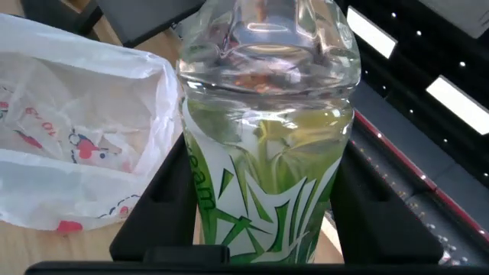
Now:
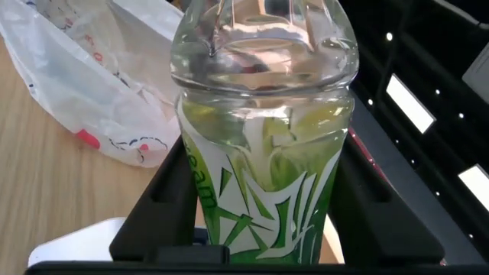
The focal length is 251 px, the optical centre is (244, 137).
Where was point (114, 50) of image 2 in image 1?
[61, 105]
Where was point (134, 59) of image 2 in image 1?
[84, 104]
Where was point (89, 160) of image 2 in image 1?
[77, 241]
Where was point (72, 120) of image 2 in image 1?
[49, 219]
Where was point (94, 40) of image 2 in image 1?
[36, 108]
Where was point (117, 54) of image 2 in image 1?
[65, 109]
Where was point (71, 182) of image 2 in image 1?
out of view
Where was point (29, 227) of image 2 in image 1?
out of view
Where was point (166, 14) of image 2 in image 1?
[101, 53]
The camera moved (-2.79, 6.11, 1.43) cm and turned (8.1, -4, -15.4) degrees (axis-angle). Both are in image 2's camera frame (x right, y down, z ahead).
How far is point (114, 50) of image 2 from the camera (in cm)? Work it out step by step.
Same point in image 1: (61, 105)
Lens distortion: small
Without the rotation = (61, 105) rotated by (-8.1, 4, 15.4) degrees = (99, 99)
Parallax in y = 99 - 50 = 49 px
Pixels from centre = 99 - 137 = -38 px
Depth = (focal length * move down - pixels from centre * move ahead) / parallax = (251 * 6.11 - (-38) * 1.43) / 49 = (1533.61 - (-54.34)) / 49 = 1587.95 / 49 = 32.4 cm
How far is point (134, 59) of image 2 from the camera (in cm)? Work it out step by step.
Same point in image 1: (84, 104)
Lens distortion: small
Without the rotation = (84, 104) rotated by (-8.1, 4, 15.4) degrees = (119, 103)
Parallax in y = 103 - 59 = 44 px
Pixels from centre = 103 - 137 = -34 px
Depth = (focal length * move down - pixels from centre * move ahead) / parallax = (251 * 6.11 - (-34) * 1.43) / 44 = (1533.61 - (-48.62)) / 44 = 1582.23 / 44 = 36.0 cm
